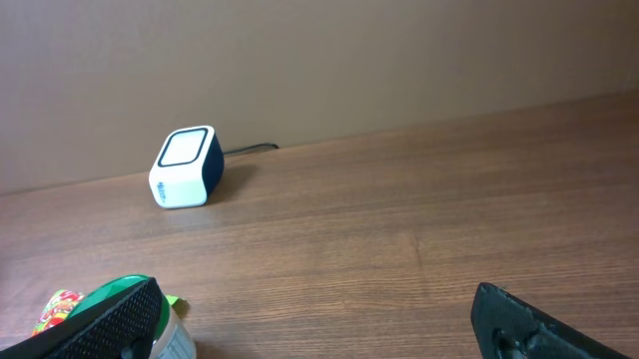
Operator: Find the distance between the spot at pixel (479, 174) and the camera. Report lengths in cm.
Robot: It's roughly 42.5 centimeters from the lens.
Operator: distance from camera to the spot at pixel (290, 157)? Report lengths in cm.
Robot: 58.9 centimeters, roughly.
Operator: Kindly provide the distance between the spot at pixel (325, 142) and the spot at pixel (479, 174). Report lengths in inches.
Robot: That's roughly 11.0 inches.
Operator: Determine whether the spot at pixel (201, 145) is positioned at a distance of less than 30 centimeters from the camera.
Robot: no
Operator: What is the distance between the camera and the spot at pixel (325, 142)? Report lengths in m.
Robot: Depth: 0.615 meters.
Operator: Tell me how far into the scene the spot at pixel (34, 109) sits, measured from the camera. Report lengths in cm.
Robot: It's 61.0 centimeters away.
